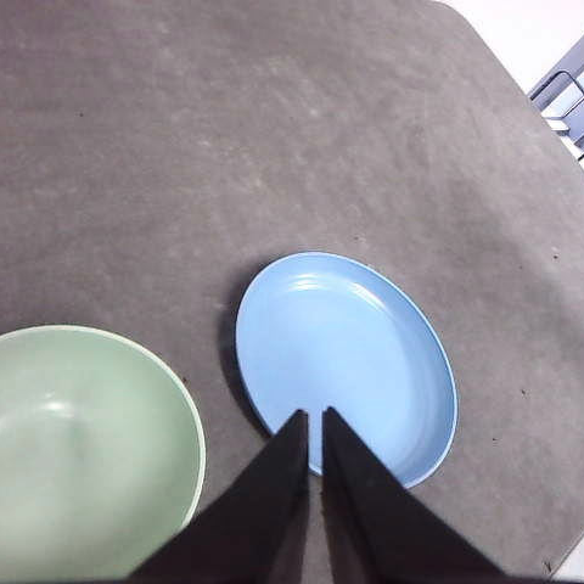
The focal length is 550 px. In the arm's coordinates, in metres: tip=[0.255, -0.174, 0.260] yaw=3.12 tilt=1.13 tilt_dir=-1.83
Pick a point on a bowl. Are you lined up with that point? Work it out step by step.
Bowl: at (59, 455)
Spot straight below the gripper: below the picture
Gap right in the picture ≈ -0.047 m
Gap up in the picture ≈ 0.079 m
Picture right, in the arm's axes = (cos(yaw), sin(yaw)) = (cos(3.12), sin(3.12)) = (-1.000, 0.022)
Picture up, in the arm's axes = (-sin(yaw), cos(yaw)) = (-0.022, -1.000)
Move = gap right * picture right + gap up * picture up = -0.047 * (-1.000, 0.022) + 0.079 * (-0.022, -1.000) = (0.045, -0.080) m
Target = tip + move = (0.255, -0.174) + (0.045, -0.080) = (0.300, -0.254) m
Distance to move = sqrt(0.045^2 + (-0.080)^2) = 0.092 m
Lined up (within 0.02 m)? 0.092 >= 0.02, so no
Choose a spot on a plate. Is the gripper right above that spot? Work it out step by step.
Plate: at (344, 363)
Spot straight below the gripper: below the picture
Gap right in the picture ≈ 0.139 m
Gap up in the picture ≈ 0.193 m
Picture right, in the arm's axes = (cos(yaw), sin(yaw)) = (cos(3.12), sin(3.12)) = (-1.000, 0.022)
Picture up, in the arm's axes = (-sin(yaw), cos(yaw)) = (-0.022, -1.000)
Move = gap right * picture right + gap up * picture up = 0.139 * (-1.000, 0.022) + 0.193 * (-0.022, -1.000) = (-0.143, -0.190) m
Target = tip + move = (0.255, -0.174) + (-0.143, -0.190) = (0.112, -0.364) m
Distance to move = sqrt((-0.143)^2 + (-0.190)^2) = 0.238 m
Lined up (within 0.02 m)? 0.238 >= 0.02, so no
